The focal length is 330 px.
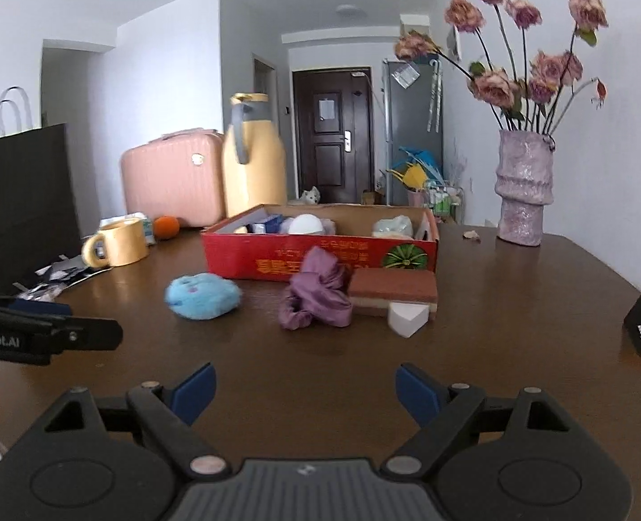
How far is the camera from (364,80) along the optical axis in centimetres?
439.0

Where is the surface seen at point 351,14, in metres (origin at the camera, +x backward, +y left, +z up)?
(-3.329, -0.419, 3.101)

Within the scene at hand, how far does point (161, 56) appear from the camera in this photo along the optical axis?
103.06 inches

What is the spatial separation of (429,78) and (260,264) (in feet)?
10.086

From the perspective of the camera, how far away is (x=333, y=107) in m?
4.630

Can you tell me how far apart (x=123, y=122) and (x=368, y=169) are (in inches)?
133.69

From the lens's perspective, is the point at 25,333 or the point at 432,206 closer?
the point at 25,333

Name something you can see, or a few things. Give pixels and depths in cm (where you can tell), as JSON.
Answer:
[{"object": "crumpled purple cloth", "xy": [316, 299], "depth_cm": 34.1}, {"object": "white wedge-shaped sponge", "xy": [406, 318], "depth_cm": 31.8}, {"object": "blue plush toy", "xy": [203, 296], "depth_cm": 35.2}, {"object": "black bag", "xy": [20, 198]}, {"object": "brown-topped sponge", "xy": [392, 290], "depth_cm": 35.4}, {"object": "red cardboard box", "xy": [255, 257], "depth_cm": 45.4}]

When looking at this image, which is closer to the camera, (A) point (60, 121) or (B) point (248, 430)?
(B) point (248, 430)

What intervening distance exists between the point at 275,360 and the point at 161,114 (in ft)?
11.027

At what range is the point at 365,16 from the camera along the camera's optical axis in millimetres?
3366

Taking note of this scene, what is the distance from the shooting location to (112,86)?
9.235 feet

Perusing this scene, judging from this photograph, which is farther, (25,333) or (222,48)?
(222,48)

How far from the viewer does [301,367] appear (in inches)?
11.14

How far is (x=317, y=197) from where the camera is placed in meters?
4.493

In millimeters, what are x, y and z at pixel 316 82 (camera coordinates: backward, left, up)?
(-4538, 46, 2701)

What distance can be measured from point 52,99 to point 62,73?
15.48 inches

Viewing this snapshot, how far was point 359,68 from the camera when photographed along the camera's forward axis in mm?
4332
